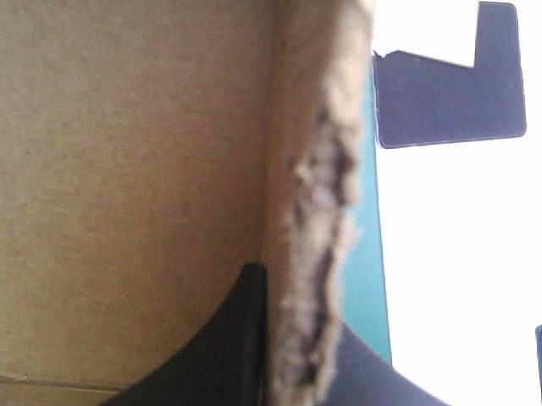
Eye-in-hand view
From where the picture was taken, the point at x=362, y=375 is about 7 centimeters away.
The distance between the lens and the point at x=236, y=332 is 8 centimeters.
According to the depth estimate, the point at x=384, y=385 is 7 centimeters from the camera.
